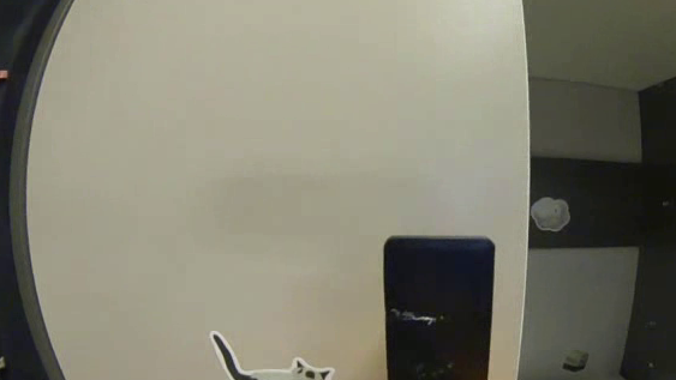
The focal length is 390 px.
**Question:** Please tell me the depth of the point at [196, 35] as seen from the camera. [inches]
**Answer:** 6.2

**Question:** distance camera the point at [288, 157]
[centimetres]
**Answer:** 14.4

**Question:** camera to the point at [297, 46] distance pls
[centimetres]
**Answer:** 14.6

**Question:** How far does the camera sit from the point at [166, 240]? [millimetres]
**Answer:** 155

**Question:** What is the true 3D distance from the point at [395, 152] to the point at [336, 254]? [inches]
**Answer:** 1.9

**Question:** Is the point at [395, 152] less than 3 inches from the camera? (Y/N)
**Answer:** N

